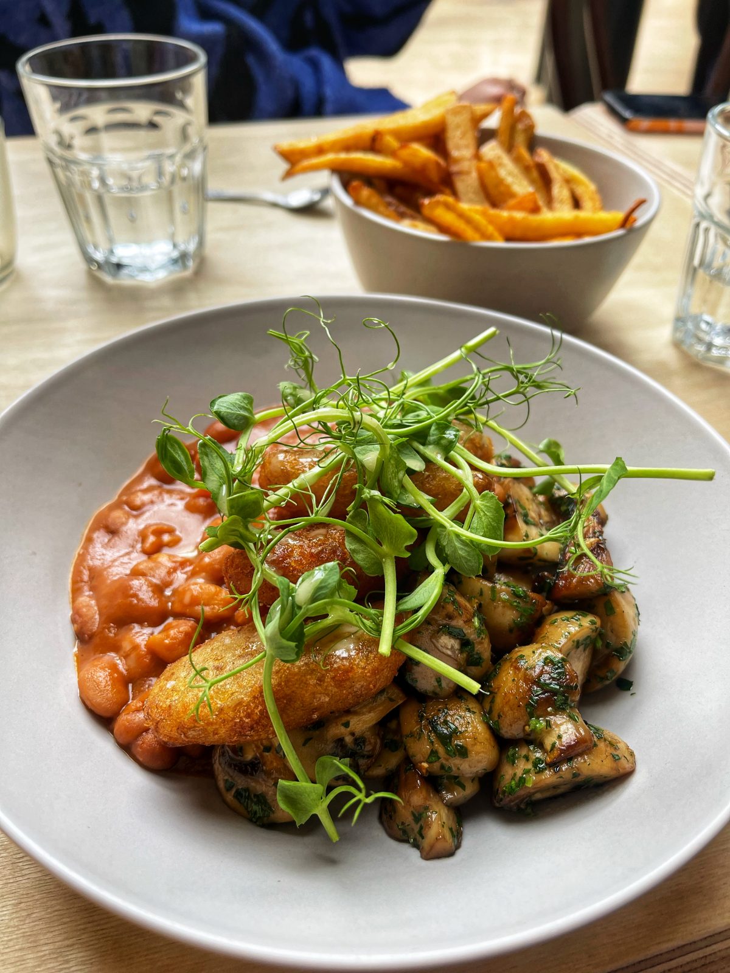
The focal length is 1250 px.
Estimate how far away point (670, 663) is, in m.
0.38
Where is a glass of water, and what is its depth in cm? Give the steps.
Pixel: (125, 147)
Endpoints: (97, 38), (160, 280)
Span in the image = √((160 − 97)² + (280 − 38)²) = 250 px
True span ≈ 11.2 cm
Depth = focal length × true span ÷ span in the image = 1250 × 11.2 ÷ 250 = 56.0 cm
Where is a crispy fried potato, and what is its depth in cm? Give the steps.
Pixel: (243, 693)
Endpoints: (145, 713), (404, 658)
Span in the image = √((404 − 145)² + (713 − 658)²) = 265 px
True span ≈ 7.5 cm
Depth = focal length × true span ÷ span in the image = 1250 × 7.5 ÷ 265 = 35.4 cm
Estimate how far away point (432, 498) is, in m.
0.39
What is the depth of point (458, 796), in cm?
36.1
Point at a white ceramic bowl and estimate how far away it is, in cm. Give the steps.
Pixel: (510, 261)
Endpoints: (355, 267), (645, 235)
Span in the image = √((645 − 355)² + (267 − 235)²) = 292 px
True span ≈ 11.7 cm
Depth = focal length × true span ÷ span in the image = 1250 × 11.7 ÷ 292 = 50.1 cm
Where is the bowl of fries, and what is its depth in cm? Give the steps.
Pixel: (483, 207)
Endpoints: (275, 148), (640, 241)
Span in the image = √((640 − 275)² + (241 − 148)²) = 377 px
True span ≈ 15.4 cm
Depth = focal length × true span ÷ span in the image = 1250 × 15.4 ÷ 377 = 51.1 cm
